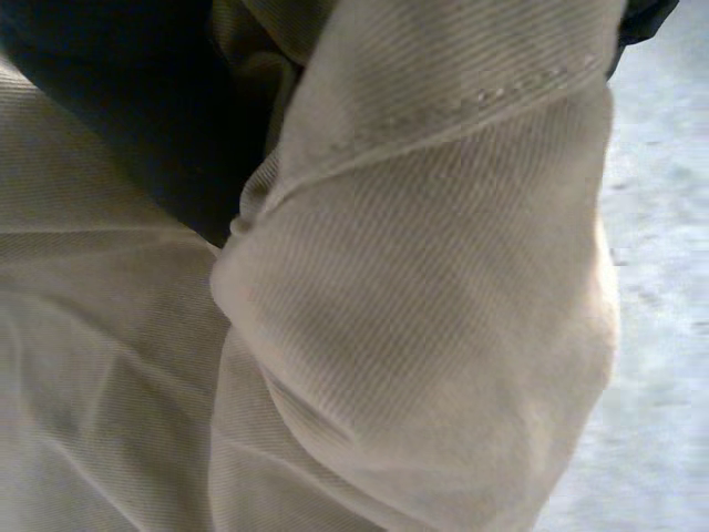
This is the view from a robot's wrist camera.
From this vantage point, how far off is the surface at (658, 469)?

19.2 in

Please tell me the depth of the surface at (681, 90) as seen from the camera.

31.6 in

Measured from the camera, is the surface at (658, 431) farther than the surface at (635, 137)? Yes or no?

No

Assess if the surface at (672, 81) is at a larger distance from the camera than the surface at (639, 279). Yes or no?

Yes

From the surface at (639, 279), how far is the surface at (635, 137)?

11.0 in

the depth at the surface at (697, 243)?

25.2 in

